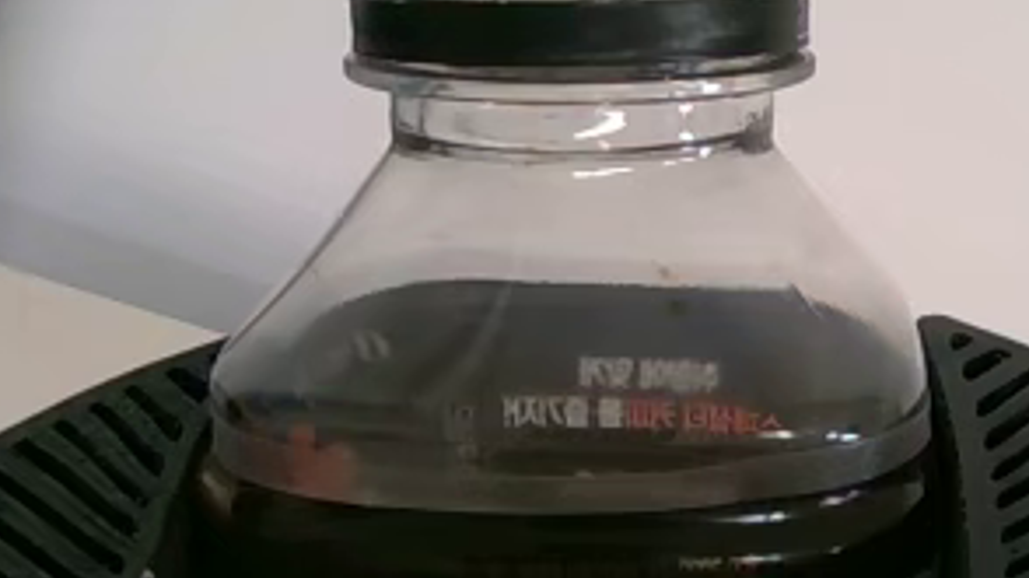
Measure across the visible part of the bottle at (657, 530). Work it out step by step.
Actual size ≈ 5.5 cm
Edges: (211, 530), (936, 530)
Size in pixels = 936 - 211 = 725 px
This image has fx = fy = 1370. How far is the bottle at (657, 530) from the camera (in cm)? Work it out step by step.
Depth = focal length * actual size / size in pixels = 1370 * 5.5 / 725 = 10.4 cm
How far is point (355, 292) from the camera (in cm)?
10.4
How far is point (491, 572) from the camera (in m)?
0.09
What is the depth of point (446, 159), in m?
0.11
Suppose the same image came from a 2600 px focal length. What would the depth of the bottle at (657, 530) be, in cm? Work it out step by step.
Depth = focal length * actual size / size in pixels = 2600 * 5.5 / 725 = 19.7 cm
